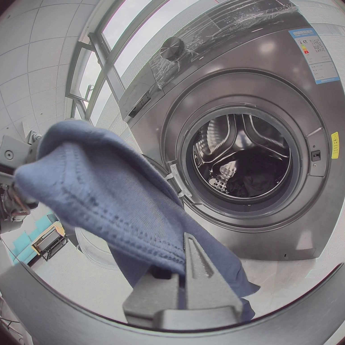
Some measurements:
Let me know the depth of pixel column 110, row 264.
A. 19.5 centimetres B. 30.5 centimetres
B.
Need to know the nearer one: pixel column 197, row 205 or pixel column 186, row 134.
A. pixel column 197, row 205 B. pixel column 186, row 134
B.
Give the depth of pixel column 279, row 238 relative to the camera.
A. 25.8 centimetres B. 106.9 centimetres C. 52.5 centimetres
A.
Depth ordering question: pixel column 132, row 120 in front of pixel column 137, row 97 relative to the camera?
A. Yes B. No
B.
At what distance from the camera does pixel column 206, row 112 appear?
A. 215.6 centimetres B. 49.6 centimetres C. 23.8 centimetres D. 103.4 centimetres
C.
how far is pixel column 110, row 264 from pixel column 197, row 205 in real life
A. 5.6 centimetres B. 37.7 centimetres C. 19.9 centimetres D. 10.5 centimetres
B.
